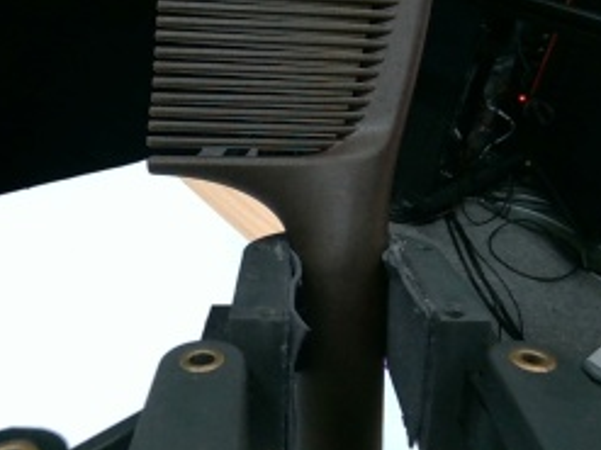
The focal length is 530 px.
<question>Camera-to-pixel (57, 366) range, in centimeters? Round it. Digits only.</question>
<answer>30</answer>
<question>How far is pixel (49, 370) from where the picture was taken, in centimeters? Round it. Digits only.</question>
<answer>30</answer>
<question>In this picture, how far from the camera is the comb located at (332, 200), in centimeters? Round it. Digits only.</question>
<answer>8</answer>
<question>Determine the distance from the comb located at (332, 200) to pixel (173, 242). In centimeters, please. Round it. Digits only.</question>
<answer>34</answer>
<question>what is distance of pixel (414, 385) to the camera
In centimeters, please. Round it. Digits only.</question>
<answer>8</answer>
<question>Check whether the distance from the camera to pixel (25, 266) exceeds 20cm. (Y/N)</question>
<answer>Y.</answer>
<question>Need the closer of pixel (205, 380) and pixel (173, 242) to the camera.</question>
<answer>pixel (205, 380)</answer>
<question>Estimate, in the real 3D scene, the distance from pixel (57, 366) to pixel (373, 105). In centimeters, please. Round it. Digits only.</question>
<answer>29</answer>
